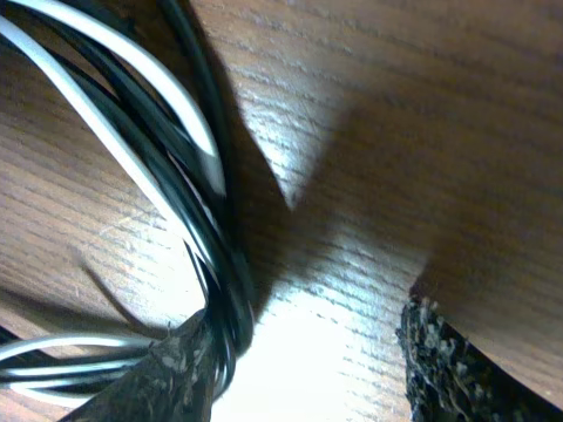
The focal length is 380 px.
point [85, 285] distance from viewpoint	118 mm
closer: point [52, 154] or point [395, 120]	point [395, 120]
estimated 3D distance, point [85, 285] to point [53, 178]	33 mm
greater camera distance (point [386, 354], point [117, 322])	point [117, 322]
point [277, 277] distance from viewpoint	100 mm
